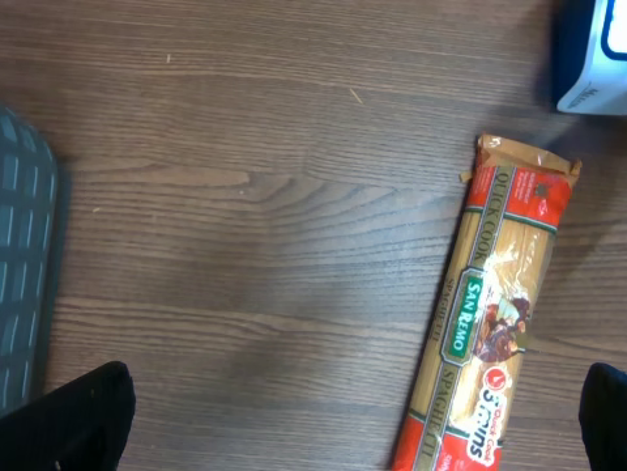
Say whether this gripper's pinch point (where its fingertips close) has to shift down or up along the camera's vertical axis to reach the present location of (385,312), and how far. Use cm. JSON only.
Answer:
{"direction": "down", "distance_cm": 3.4}

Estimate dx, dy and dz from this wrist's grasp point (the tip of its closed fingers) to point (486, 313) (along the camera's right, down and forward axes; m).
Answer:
(0.134, 0.030, 0.240)

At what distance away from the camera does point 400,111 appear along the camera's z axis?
39.2 cm

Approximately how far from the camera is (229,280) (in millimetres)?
383

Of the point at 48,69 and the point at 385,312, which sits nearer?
the point at 385,312

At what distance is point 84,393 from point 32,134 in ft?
1.075

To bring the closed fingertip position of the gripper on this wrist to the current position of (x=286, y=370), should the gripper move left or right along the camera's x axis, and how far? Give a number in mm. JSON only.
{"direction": "left", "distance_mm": 30}

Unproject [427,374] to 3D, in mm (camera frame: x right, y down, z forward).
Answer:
(97, 117, 348)

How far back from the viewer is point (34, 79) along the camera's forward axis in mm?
403

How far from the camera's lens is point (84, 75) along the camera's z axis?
15.83 inches

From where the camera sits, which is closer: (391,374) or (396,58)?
(391,374)

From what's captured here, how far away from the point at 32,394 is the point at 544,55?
0.550 meters

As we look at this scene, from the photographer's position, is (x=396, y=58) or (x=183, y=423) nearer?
(x=183, y=423)

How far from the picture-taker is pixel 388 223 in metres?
0.384

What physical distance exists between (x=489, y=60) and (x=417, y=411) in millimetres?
330

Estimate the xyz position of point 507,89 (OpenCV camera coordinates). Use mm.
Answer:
(187, -141, 392)

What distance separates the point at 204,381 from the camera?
0.375 metres

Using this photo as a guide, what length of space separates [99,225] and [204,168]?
0.103 meters

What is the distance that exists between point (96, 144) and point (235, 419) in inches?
10.71

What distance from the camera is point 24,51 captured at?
40.5cm

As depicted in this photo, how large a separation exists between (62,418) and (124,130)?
1.205ft

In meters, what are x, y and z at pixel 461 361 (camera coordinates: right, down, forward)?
(0.121, 0.102, 0.334)

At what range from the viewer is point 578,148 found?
385 mm

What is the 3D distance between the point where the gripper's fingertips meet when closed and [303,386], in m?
0.295

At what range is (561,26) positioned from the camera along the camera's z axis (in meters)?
0.394
